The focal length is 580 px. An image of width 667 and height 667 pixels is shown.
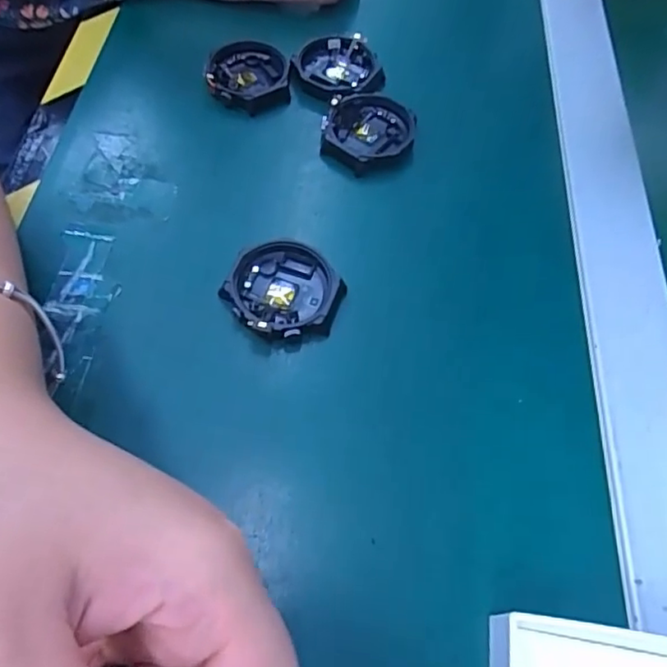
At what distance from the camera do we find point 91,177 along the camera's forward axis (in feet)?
0.992

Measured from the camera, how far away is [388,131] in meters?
0.328

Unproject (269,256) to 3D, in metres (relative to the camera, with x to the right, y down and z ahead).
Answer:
(-0.032, -0.038, 0.280)

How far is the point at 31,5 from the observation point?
359mm

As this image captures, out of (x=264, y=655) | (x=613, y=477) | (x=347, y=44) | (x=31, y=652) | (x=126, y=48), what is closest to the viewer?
(x=31, y=652)

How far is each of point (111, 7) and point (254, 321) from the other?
0.262 meters

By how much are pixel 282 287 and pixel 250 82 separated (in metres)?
0.148

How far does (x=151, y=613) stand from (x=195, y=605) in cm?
1.0

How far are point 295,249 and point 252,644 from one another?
18.4cm

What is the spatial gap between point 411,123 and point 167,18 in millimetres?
193

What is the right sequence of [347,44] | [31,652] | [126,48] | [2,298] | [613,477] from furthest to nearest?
[126,48], [347,44], [613,477], [2,298], [31,652]

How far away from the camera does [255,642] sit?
13.7 cm

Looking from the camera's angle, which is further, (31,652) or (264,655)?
(264,655)

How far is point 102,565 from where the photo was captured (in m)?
0.129

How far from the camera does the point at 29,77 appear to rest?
0.515 meters

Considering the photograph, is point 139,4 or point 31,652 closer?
point 31,652

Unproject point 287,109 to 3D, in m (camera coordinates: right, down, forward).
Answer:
(-0.027, -0.133, 0.334)

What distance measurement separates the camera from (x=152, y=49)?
0.388 metres

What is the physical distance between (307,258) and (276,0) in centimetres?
20.4

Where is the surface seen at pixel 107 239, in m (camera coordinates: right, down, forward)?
(-0.115, -0.048, 0.282)

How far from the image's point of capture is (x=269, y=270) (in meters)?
0.279

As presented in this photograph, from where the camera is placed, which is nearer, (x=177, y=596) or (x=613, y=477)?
(x=177, y=596)

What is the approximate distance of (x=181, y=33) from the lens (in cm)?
38.2
